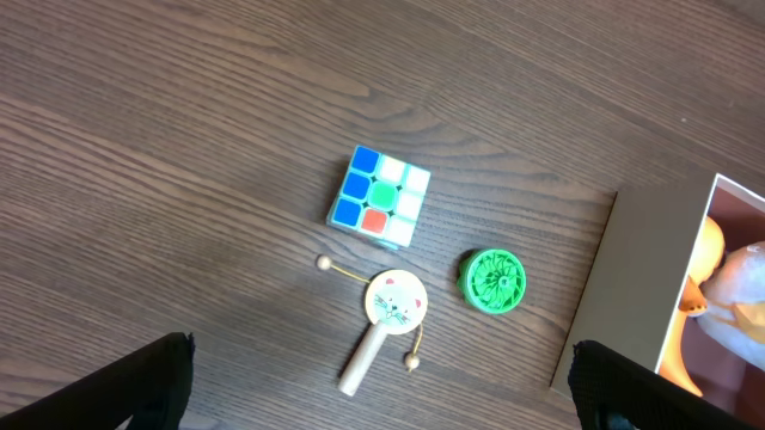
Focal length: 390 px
The green round disc width (inches)? No need to be exact. -> about 2 inches
What depth does the camera see the coloured puzzle cube at (inches)? No need to be exact. -> about 10 inches
